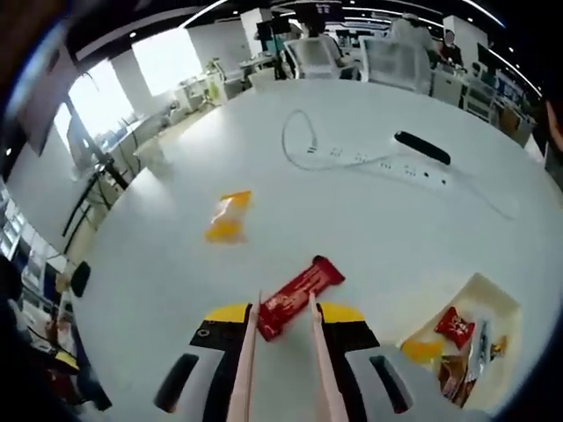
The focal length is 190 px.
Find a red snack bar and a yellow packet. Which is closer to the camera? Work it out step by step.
Red snack bar: pixel (284, 305), depth ≈ 15.8 cm
Yellow packet: pixel (225, 229), depth ≈ 22.0 cm
Depths: 15.8 < 22.0
Closer: red snack bar
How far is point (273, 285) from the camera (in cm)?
18.4
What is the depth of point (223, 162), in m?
0.342
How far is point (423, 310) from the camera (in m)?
0.131
